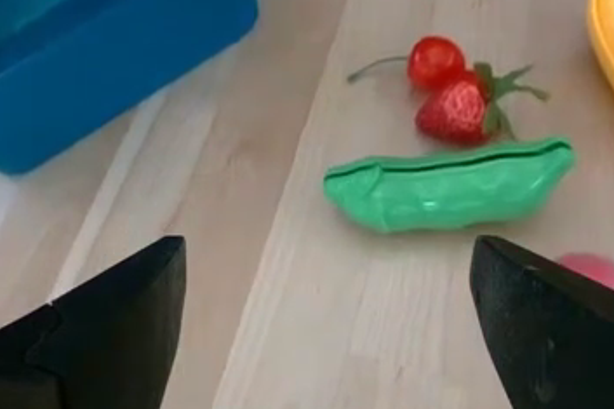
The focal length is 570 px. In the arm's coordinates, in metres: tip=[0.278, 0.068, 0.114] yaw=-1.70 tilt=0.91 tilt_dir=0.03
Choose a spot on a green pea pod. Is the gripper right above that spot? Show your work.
Green pea pod: at (444, 190)
Going straight down, the gripper lands at: (366, 380)
Error right in the image ≈ 0.036 m
Error up in the image ≈ 0.062 m
Image right, in the arm's axes = (cos(yaw), sin(yaw)) = (cos(-1.70), sin(-1.70)) = (-0.129, -0.992)
Image up, in the arm's axes = (-sin(yaw), cos(yaw)) = (0.992, -0.129)
Move = error right × image right + error up × image up = 0.036 × (-0.129, -0.992) + 0.062 × (0.992, -0.129) = (0.057, -0.044) m
Goal = tip + move = (0.278, 0.068) + (0.057, -0.044) = (0.335, 0.024) m
Distance to move = √(0.057² + (-0.044)²) = 0.072 m
Lined up (within 0.02 m)? 0.072 ≥ 0.02, so no
